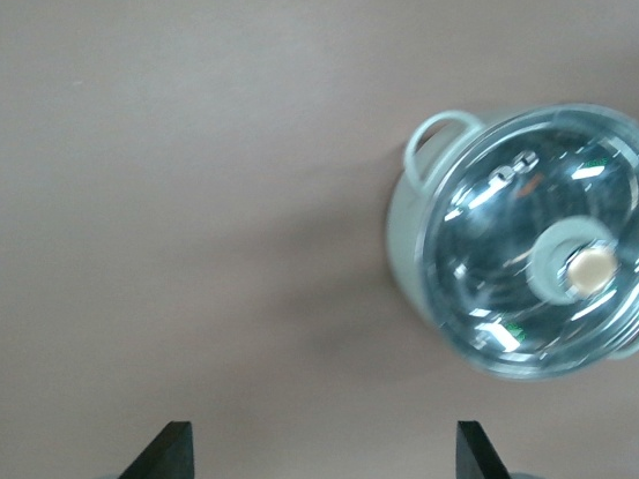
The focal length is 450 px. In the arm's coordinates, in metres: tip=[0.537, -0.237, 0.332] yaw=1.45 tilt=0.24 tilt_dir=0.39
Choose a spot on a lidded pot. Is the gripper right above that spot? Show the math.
Lidded pot: pixel (411, 234)
Where the gripper would land: (305, 229)
Offset right in the picture ~ 0.089 m
Offset up in the picture ~ 0.016 m
Picture right, in the arm's axes = (cos(yaw), sin(yaw)) = (cos(1.45), sin(1.45)) = (0.121, 0.993)
Picture up, in the arm's axes = (-sin(yaw), cos(yaw)) = (-0.993, 0.121)
Move = offset right * picture right + offset up * picture up = 0.089 * (0.121, 0.993) + 0.016 * (-0.993, 0.121) = (-0.005, 0.090) m
Target = tip + move = (0.537, -0.237) + (-0.005, 0.090) = (0.532, -0.147) m
Distance to move = sqrt((-0.005)**2 + 0.090**2) = 0.090 m
Lined up (within 0.02 m)? 0.090 >= 0.02, so no
